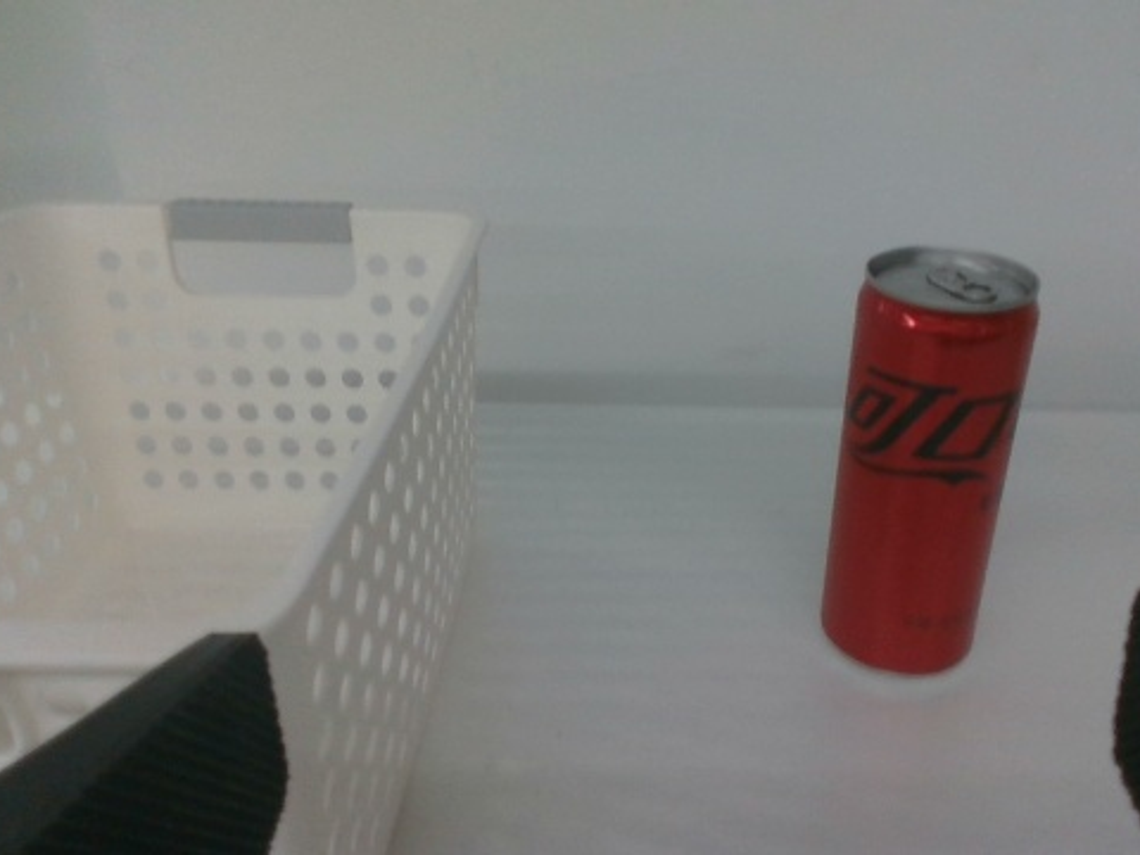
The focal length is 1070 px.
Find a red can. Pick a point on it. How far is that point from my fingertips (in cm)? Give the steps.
Where the fingertips would meet: pixel (697, 692), depth ≈ 11.9 cm
Red can: pixel (927, 464), depth ≈ 34.2 cm
Ahead = object depth - fingertip depth = 34.2 - 11.9 = 22.3 cm
Right of the fingertips ≈ 8.0 cm
Down from the fingertips ≈ -1.9 cm
Distance = √(ahead² + right² + down²) = √(22.3² + 8.0² + (-1.9)²) = 23.8 cm
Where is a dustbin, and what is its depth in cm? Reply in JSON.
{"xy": [203, 476], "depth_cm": 45.5}
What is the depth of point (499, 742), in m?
0.366
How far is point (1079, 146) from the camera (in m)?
0.555
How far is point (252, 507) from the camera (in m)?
0.459
